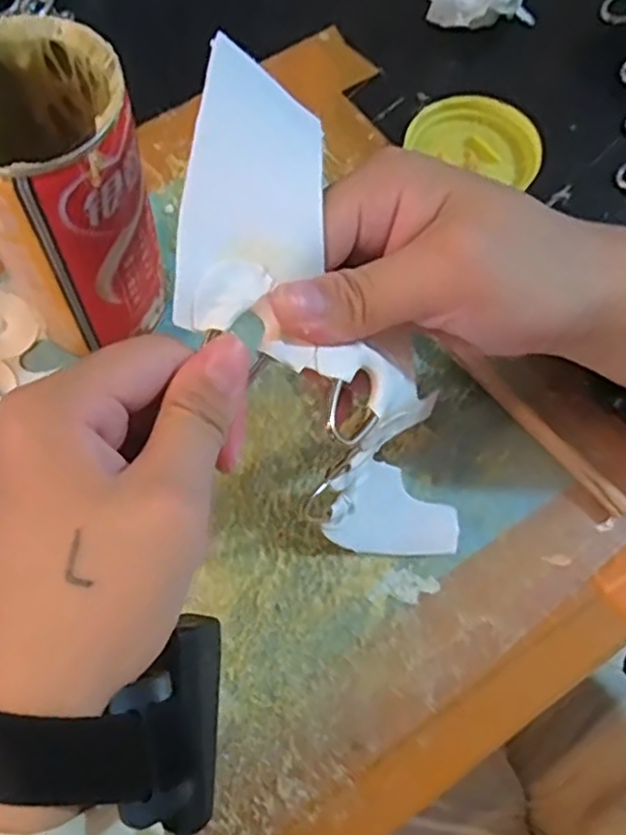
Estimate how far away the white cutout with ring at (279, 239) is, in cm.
24.1
